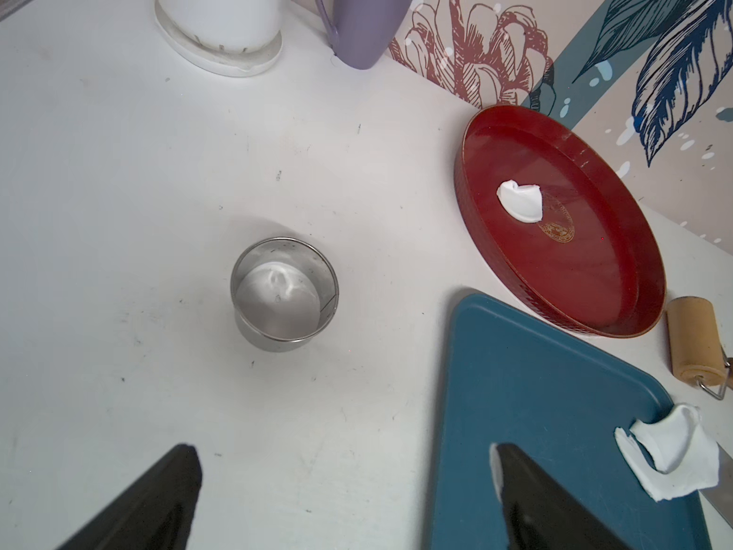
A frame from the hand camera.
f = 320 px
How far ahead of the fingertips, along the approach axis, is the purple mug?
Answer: about 34.5 centimetres
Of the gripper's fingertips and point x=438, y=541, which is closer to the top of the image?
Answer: the gripper's fingertips
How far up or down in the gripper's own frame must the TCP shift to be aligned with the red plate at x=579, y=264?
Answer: 7.2 centimetres down
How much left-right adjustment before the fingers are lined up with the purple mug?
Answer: 2.1 centimetres to the right
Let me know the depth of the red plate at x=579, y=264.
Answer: about 38.2 centimetres
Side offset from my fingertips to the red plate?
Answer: 27.7 centimetres to the right
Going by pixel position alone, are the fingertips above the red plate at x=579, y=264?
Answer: no
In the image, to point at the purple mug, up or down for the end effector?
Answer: up
